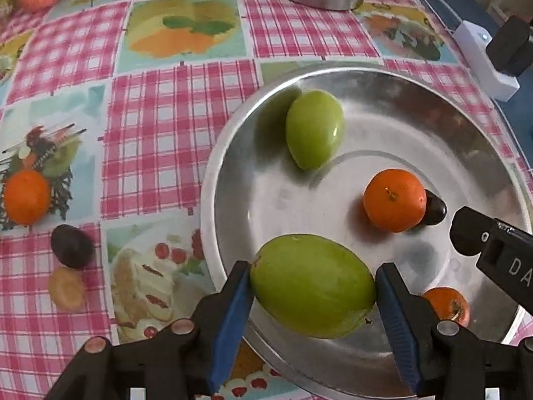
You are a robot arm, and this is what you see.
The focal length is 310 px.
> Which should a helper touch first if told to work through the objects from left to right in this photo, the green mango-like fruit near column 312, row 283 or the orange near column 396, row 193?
The green mango-like fruit
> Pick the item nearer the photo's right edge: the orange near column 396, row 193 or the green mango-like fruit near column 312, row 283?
The orange
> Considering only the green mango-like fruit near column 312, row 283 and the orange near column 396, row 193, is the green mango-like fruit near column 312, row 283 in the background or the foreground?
The foreground
